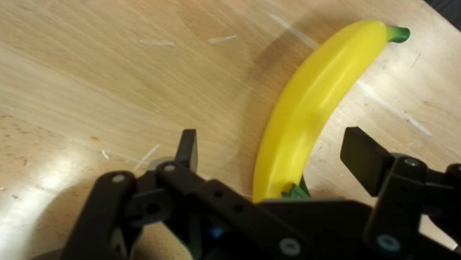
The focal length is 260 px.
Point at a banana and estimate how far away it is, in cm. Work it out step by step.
Pixel: (325, 76)
Opposite edges: (253, 186), (376, 21)
Size in the image = sqrt((376 - 253)**2 + (186 - 21)**2) = 206 px
Actual size ~ 13.3 cm
Distance from the camera = focal length * actual size / size in the image = 260 * 13.3 / 206 = 16.8 cm
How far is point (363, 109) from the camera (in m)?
0.210
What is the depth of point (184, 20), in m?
0.170
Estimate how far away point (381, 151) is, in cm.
12.4
